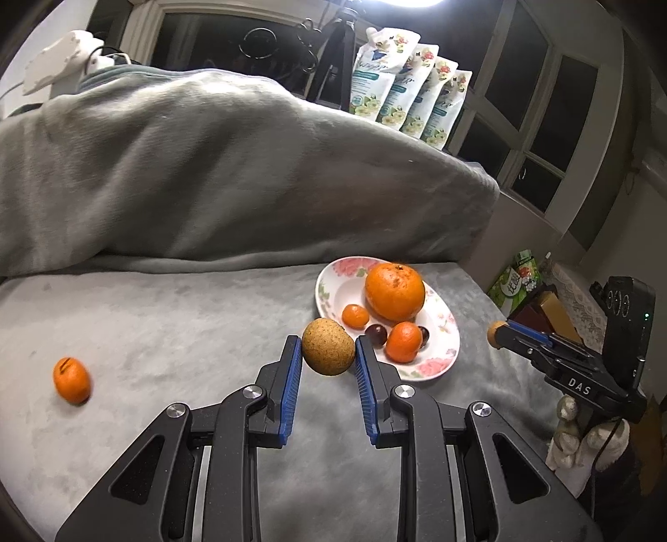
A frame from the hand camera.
Input: If a flash went off at the camera, which object would its light reach first, the brown speckled fruit at (327, 347) or the dark grape at (376, 332)?
Output: the brown speckled fruit
Input: With depth measured from the camera, does `depth(the brown speckled fruit at (327, 347)) > depth(the dark grape at (376, 332))` hold?
Output: no
